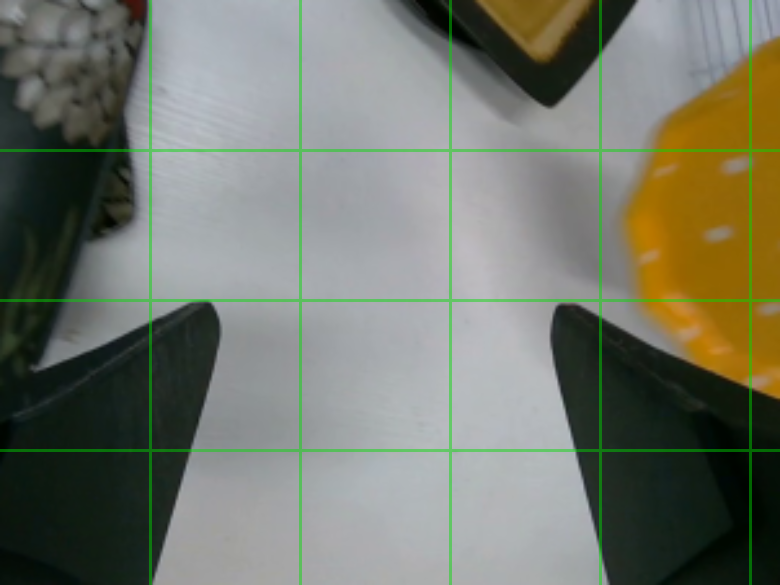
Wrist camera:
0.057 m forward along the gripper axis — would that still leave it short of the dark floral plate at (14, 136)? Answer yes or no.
Yes.
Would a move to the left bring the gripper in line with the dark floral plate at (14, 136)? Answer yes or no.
Yes.
